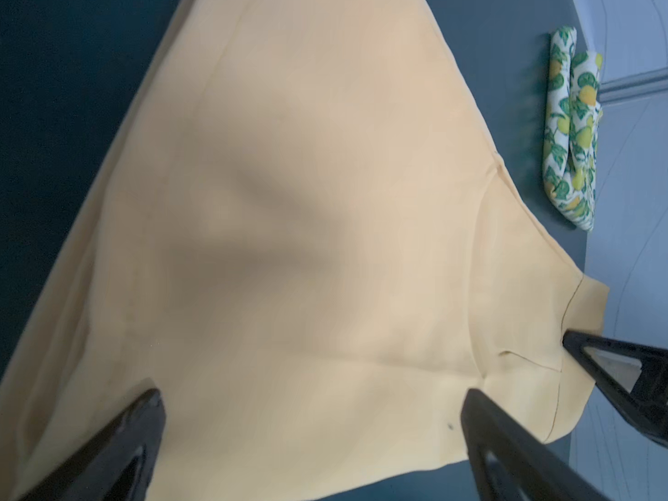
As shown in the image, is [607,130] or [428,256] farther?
[607,130]

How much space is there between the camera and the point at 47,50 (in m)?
0.071

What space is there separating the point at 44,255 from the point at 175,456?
0.071 m

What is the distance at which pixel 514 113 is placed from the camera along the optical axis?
30.5cm

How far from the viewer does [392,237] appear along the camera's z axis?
0.163 m

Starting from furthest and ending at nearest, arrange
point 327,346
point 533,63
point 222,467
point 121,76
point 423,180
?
point 533,63, point 423,180, point 327,346, point 222,467, point 121,76

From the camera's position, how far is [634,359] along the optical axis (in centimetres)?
28.0

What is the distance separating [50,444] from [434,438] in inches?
7.97

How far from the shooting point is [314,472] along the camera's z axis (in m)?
0.145

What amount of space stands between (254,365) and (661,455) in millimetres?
708

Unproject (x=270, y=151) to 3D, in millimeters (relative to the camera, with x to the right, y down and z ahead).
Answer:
(-24, -35, 113)

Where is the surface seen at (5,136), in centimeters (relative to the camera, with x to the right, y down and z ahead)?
(-8.0, -2.6, 6.7)

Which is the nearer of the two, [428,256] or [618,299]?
[428,256]

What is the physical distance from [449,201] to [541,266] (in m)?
0.178

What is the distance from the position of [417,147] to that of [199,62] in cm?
12.1

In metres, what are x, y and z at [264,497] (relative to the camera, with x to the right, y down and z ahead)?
(-0.029, 0.094, 0.127)

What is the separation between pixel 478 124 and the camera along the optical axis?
23.4cm

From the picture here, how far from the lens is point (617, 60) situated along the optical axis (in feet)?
1.844

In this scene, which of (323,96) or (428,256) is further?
(428,256)

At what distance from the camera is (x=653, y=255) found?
555 millimetres

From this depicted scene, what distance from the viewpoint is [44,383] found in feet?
0.247

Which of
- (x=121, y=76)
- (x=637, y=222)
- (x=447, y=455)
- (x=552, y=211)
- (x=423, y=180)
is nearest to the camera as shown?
(x=121, y=76)

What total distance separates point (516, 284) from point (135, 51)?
0.994 ft
